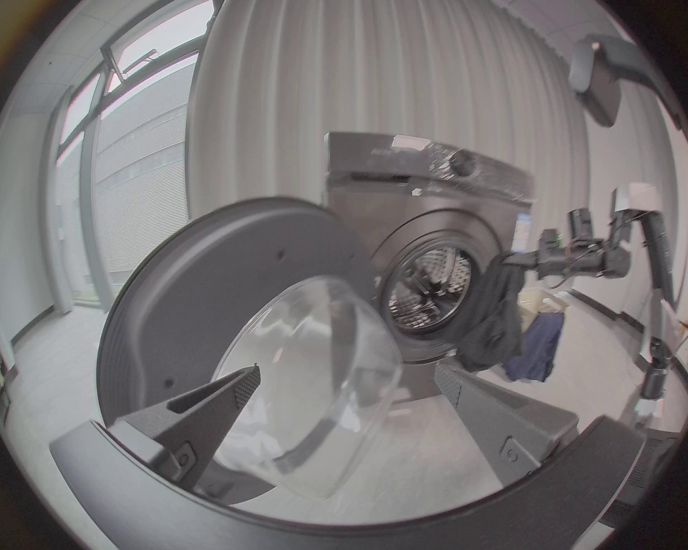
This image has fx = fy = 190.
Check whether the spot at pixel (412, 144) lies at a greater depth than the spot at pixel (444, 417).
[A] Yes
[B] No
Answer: [B] No
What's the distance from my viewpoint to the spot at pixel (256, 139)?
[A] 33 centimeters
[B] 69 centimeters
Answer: [B] 69 centimeters
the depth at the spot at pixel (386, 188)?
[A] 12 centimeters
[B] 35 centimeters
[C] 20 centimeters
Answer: [B] 35 centimeters
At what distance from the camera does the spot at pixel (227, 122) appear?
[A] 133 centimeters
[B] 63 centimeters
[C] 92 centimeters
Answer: [B] 63 centimeters
